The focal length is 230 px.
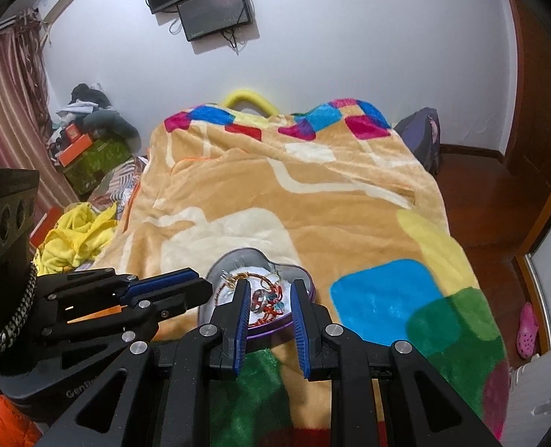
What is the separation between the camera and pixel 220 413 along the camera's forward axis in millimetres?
127

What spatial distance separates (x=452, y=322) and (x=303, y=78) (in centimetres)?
138.9

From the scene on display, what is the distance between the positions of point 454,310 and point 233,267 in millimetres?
221

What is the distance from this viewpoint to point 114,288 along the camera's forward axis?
11.8cm

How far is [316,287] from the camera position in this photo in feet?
0.676

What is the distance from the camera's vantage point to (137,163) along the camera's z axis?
0.953 meters

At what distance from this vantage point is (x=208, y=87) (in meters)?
1.234

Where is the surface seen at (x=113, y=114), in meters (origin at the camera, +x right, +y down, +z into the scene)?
(-1.185, -0.828, 1.234)

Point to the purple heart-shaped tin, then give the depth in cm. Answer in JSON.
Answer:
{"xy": [259, 297], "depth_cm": 18.6}

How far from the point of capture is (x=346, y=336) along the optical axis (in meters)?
0.073

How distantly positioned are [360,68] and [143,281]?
1.457 metres

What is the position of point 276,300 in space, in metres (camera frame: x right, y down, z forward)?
(0.001, 0.062, 0.178)

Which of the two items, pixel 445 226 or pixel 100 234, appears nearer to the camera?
pixel 445 226

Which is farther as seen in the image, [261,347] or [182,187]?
[182,187]

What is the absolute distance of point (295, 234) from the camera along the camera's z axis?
261 millimetres

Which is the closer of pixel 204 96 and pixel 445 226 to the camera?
pixel 445 226

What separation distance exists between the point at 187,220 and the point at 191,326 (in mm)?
164

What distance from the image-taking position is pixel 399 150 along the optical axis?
49.9 centimetres
